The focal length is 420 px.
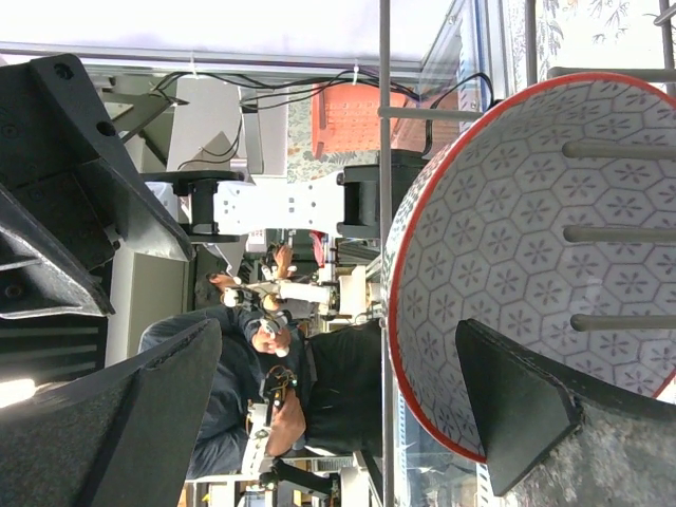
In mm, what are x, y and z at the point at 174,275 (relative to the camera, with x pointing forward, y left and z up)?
(4283, 1735, -173)

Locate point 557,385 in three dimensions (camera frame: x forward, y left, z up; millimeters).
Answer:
(79, -42, -24)

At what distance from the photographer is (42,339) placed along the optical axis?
3.217m

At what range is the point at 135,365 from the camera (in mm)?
89

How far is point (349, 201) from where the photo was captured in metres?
0.386

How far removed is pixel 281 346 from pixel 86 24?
0.888 m

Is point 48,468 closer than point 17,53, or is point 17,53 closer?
point 48,468

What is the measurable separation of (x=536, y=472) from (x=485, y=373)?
0.033m

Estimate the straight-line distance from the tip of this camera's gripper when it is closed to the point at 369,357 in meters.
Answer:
1.179

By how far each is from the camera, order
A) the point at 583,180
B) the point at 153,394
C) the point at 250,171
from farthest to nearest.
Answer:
1. the point at 250,171
2. the point at 583,180
3. the point at 153,394

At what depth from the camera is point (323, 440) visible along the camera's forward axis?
120.4cm

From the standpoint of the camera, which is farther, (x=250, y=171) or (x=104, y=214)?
(x=250, y=171)

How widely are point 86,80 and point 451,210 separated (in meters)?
0.190

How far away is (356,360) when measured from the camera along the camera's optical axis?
1288mm

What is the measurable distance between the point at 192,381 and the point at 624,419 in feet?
0.336

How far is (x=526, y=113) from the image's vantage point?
0.385 ft

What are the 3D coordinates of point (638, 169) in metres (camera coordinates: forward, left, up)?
(0.141, -0.102, 0.031)

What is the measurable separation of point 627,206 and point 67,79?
0.249 metres

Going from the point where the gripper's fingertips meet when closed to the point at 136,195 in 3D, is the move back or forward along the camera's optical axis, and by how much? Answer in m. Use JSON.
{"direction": "forward", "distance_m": 0.040}

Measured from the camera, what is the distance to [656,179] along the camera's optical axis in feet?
0.460

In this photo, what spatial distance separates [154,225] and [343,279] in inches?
38.15

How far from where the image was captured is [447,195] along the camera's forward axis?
0.134 m

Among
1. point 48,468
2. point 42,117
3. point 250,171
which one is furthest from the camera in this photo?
point 250,171

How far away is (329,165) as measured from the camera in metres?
2.151

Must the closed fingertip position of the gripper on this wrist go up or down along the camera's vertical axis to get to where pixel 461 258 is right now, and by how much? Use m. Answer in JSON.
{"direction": "up", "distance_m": 0.019}

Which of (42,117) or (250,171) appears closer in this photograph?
(42,117)

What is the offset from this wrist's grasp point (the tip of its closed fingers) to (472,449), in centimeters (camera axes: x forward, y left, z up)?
(-2.7, -4.0, -3.8)
